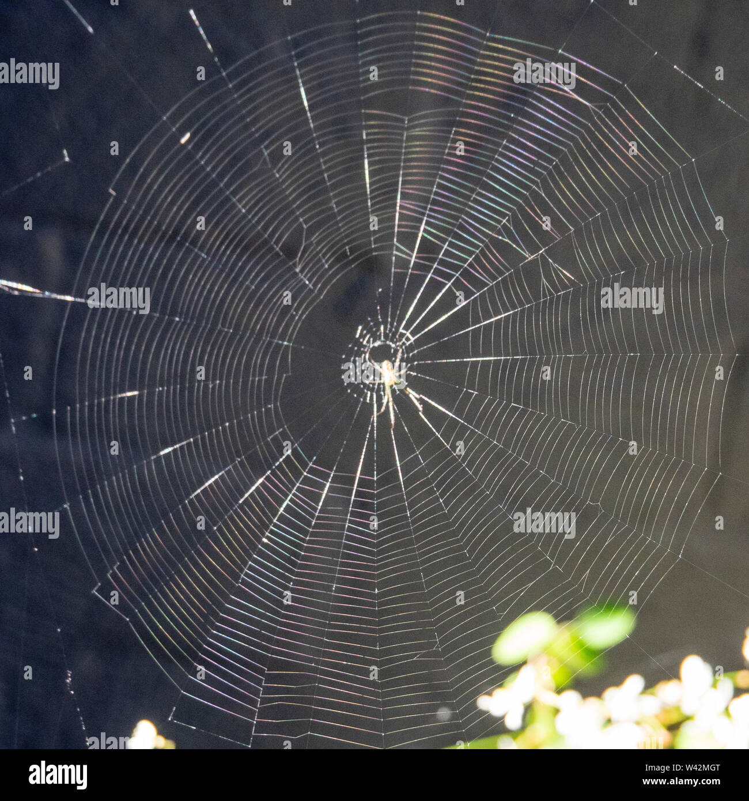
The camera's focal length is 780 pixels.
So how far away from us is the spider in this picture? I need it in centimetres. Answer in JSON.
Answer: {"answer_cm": 25.0}
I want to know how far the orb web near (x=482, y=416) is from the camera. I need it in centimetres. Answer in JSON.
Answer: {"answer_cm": 25.2}
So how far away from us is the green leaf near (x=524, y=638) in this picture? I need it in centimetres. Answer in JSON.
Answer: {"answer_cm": 25.3}
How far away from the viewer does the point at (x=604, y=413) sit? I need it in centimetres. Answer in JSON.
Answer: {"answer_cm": 25.1}
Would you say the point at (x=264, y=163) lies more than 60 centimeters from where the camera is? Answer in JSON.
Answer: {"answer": false}
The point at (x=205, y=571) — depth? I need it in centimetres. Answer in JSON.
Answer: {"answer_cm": 24.4}
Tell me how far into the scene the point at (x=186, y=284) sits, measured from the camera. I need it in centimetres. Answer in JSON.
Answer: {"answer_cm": 23.3}
